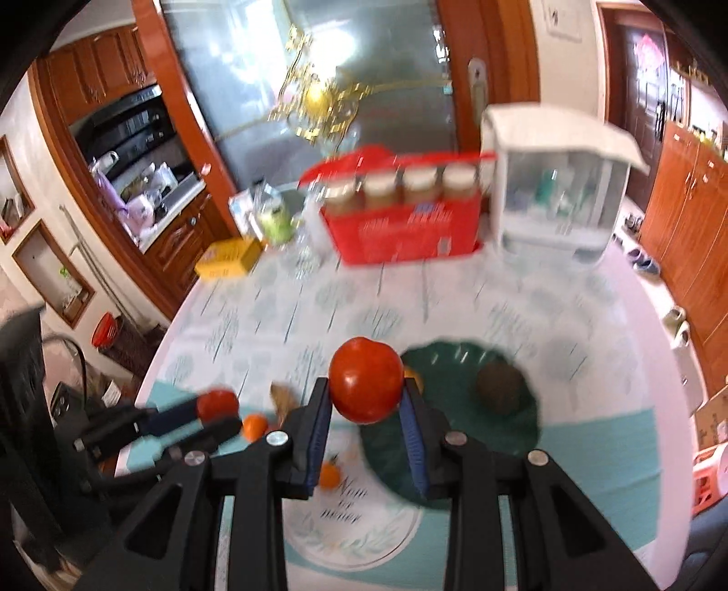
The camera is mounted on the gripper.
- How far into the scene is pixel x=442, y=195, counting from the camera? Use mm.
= 427
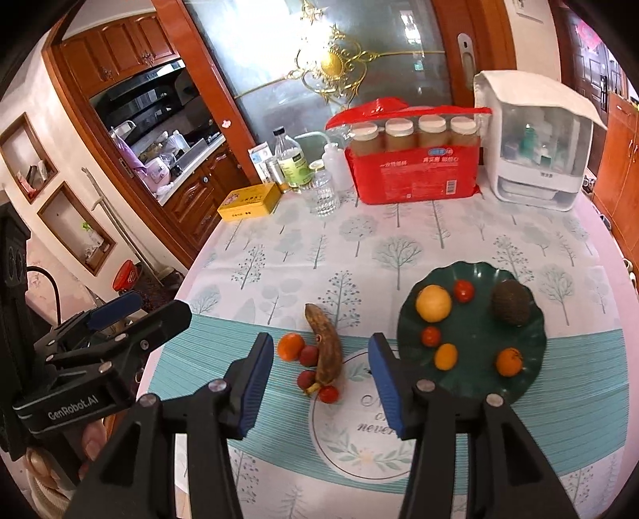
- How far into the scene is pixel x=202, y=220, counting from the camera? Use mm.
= 1504
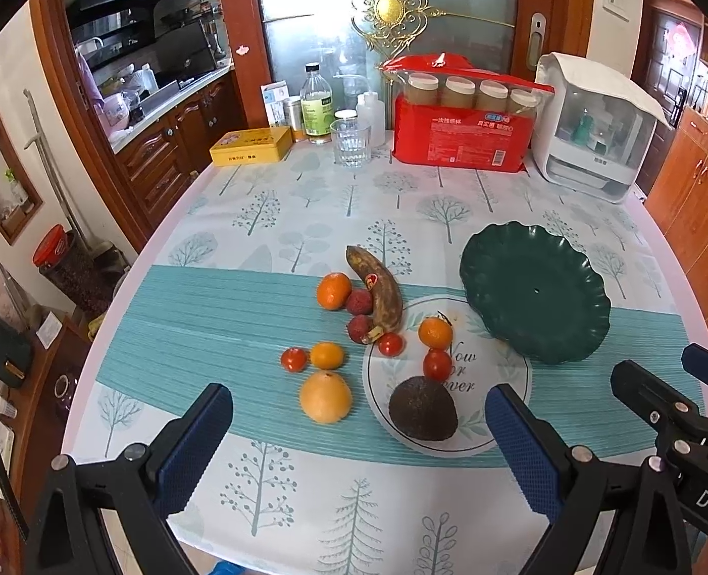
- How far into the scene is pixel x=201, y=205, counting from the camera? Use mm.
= 571
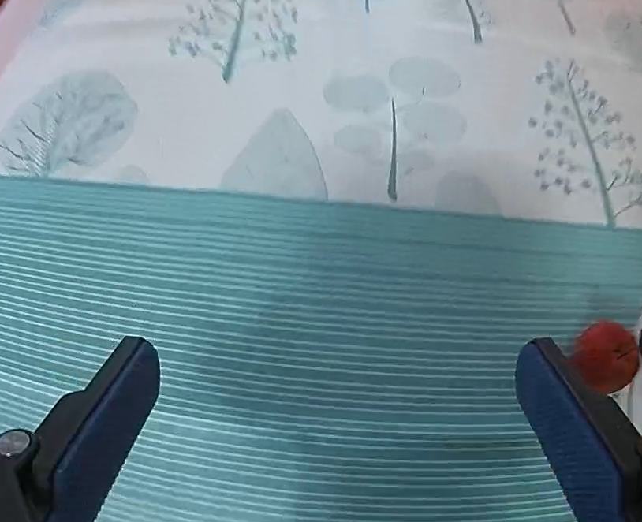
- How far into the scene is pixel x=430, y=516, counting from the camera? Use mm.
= 185
